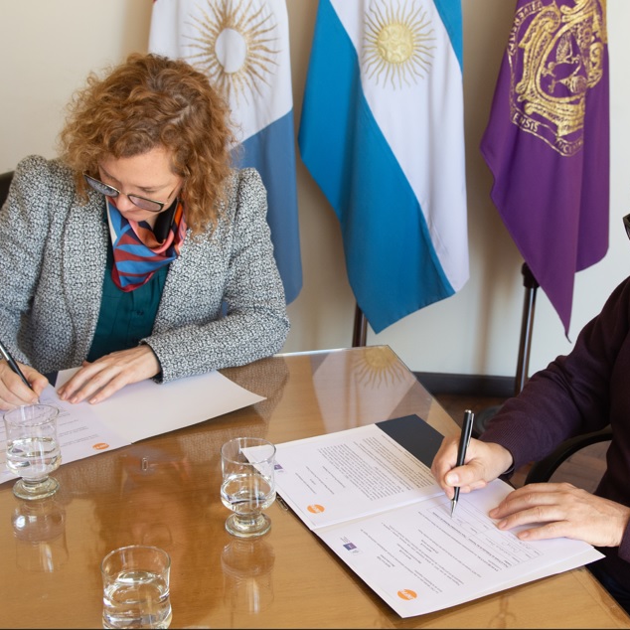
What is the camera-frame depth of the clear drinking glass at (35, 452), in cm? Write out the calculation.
Opposite edges: (30, 404), (36, 500)
Actual size parallel to the image plane: about 14.2 cm
Size in pixels = sqrt((36 - 30)^2 + (500 - 404)^2) = 96 px
Focal length: about 800 px
Distance = focal length * actual size / size in pixels = 800 * 14.2 / 96 = 118.3 cm
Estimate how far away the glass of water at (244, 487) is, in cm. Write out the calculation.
Opposite edges: (247, 437), (247, 538)
Actual size parallel to the image plane: about 14.4 cm
Size in pixels = 538 - 437 = 101 px
Distance = focal length * actual size / size in pixels = 800 * 14.4 / 101 = 114.1 cm
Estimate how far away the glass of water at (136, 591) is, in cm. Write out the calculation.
Opposite edges: (136, 544), (136, 628)
Actual size parallel to the image plane: about 9.9 cm
Size in pixels = 628 - 544 = 84 px
Distance = focal length * actual size / size in pixels = 800 * 9.9 / 84 = 94.3 cm
